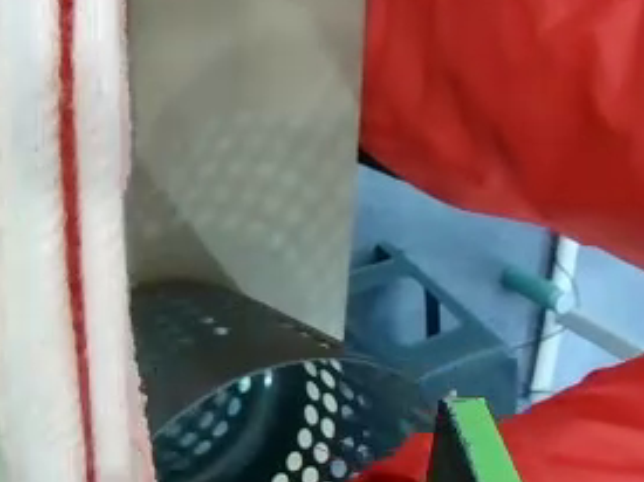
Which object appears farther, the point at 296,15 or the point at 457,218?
the point at 457,218

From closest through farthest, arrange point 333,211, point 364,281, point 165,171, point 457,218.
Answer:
point 165,171 < point 333,211 < point 364,281 < point 457,218

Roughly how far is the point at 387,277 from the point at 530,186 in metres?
1.210

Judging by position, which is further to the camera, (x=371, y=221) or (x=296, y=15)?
(x=371, y=221)

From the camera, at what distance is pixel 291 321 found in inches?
18.89

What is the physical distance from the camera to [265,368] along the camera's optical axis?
396 millimetres

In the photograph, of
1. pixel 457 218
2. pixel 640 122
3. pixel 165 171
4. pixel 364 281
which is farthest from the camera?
pixel 457 218

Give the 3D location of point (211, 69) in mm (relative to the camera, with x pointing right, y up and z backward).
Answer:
(-71, 113, -545)

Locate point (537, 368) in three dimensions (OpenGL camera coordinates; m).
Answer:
(0.566, -0.329, -2.146)

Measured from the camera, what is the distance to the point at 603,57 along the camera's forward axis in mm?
427

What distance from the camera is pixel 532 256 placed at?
6.806 ft

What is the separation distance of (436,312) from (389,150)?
108.8 cm

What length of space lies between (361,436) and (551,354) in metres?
1.676

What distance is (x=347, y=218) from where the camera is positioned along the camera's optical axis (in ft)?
2.079

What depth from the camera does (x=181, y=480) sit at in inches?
24.94

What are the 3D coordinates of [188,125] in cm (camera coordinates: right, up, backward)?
(-8.7, 7.6, -54.9)

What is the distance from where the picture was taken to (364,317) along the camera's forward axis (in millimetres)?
1725

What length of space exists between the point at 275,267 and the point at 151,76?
0.171 m

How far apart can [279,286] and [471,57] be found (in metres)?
0.221

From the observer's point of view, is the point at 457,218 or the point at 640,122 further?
the point at 457,218

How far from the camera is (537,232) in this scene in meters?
2.060

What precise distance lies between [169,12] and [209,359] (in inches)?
9.09

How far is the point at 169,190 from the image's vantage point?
55.6 centimetres
